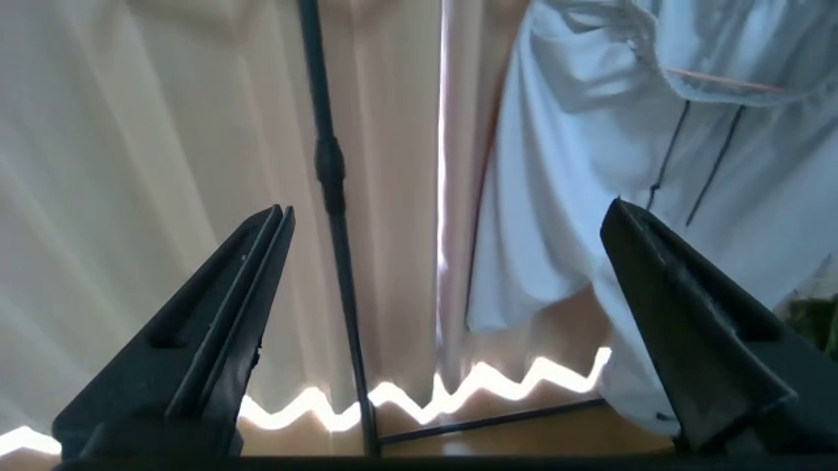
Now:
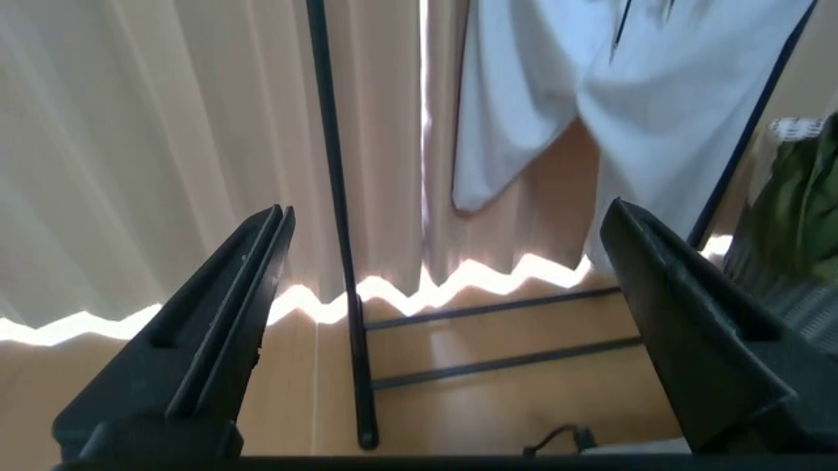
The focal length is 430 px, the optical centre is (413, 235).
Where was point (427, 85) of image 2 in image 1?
[444, 236]
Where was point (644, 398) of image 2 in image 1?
out of view
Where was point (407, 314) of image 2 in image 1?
[421, 422]
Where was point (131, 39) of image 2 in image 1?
[156, 211]
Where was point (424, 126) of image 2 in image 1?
[441, 268]
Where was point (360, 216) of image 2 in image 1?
[376, 340]
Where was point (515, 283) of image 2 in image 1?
[527, 388]
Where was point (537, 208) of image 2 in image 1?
[550, 324]
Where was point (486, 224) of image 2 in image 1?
[499, 340]
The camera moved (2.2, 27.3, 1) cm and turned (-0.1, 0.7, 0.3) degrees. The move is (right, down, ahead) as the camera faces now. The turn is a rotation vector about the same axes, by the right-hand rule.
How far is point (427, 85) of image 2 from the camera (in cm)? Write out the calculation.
In image 1: (444, 236)
Lens distortion: small
With the camera's turn undone = (444, 236) rotated by (0.1, -0.7, -0.3) degrees = (439, 235)
Shift in y = 235 − 85 = 150 px
Pixels from centre = 235 − 235 = 0 px
Depth = (focal length × move down − pixels from centre × move ahead) / shift = (430 × 27.3 − 0 × 1) / 150 = (11739 − 0) / 150 = 11739 / 150 = 78.3 cm
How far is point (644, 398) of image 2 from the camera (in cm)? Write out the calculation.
In image 1: out of view, so can't triangulate
Depth by eye ≈ 88.9 cm
